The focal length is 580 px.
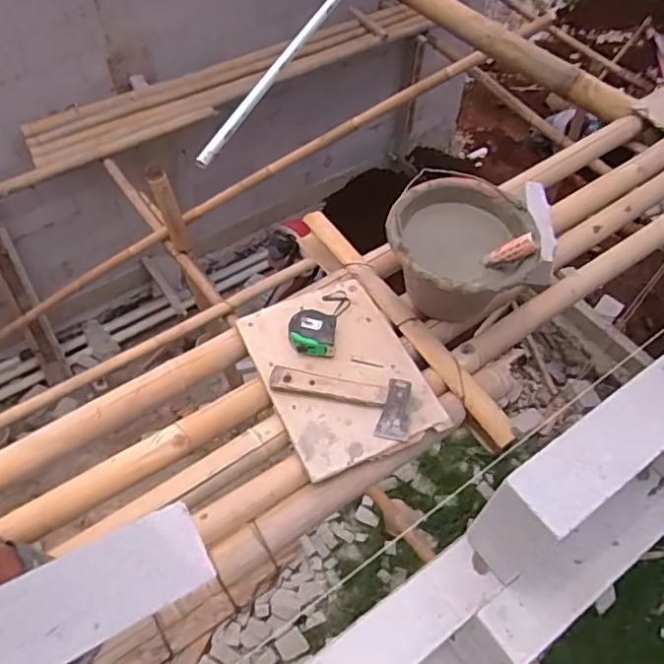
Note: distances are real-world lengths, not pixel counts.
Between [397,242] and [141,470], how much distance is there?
21.42 inches

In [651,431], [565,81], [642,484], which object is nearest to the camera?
[651,431]

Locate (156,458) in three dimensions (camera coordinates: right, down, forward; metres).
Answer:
(-0.275, 0.198, 0.913)

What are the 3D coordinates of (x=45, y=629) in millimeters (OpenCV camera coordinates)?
(-215, 223, 439)

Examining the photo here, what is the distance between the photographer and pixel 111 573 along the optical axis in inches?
18.46

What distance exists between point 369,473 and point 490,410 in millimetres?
224

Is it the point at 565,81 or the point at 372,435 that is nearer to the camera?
the point at 372,435

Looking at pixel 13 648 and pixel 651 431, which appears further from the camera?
pixel 651 431

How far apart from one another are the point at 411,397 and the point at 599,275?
17.98 inches

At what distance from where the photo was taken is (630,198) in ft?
3.989

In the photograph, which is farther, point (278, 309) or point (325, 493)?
point (278, 309)

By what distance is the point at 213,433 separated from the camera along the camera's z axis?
0.949 meters

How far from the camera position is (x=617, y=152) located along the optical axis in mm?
1408

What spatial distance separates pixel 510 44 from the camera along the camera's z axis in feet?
5.385

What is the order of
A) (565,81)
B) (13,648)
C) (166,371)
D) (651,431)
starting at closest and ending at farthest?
(13,648) < (651,431) < (166,371) < (565,81)

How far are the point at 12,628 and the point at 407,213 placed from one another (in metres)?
0.816

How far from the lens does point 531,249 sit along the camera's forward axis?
0.917 m

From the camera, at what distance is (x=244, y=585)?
829 mm

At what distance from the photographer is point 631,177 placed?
1267 mm

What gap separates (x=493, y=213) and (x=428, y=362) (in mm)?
282

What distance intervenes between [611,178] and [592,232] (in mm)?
158

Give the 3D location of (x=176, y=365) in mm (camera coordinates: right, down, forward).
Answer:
(-267, 57, 1006)

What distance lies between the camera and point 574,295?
1.067 m
